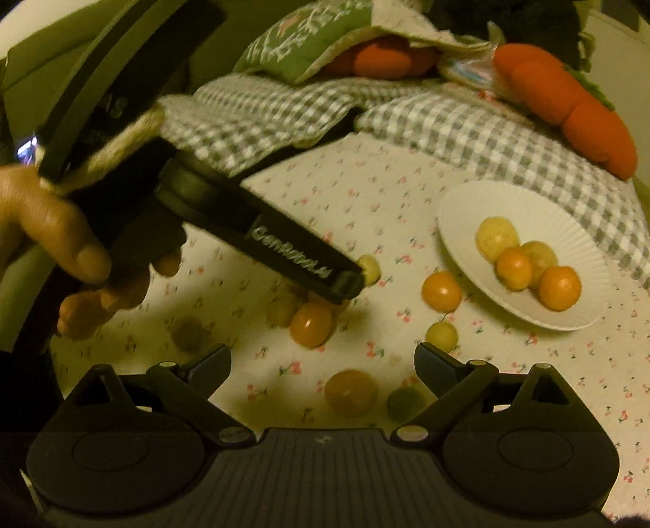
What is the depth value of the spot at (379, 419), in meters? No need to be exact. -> approximately 0.20 m
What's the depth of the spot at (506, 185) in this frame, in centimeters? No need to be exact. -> approximately 31 cm
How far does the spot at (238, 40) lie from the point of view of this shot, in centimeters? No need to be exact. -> approximately 67 cm
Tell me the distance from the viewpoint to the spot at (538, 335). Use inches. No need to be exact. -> approximately 9 in
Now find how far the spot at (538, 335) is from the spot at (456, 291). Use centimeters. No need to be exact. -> approximately 10 cm
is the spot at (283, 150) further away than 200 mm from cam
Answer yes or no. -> yes
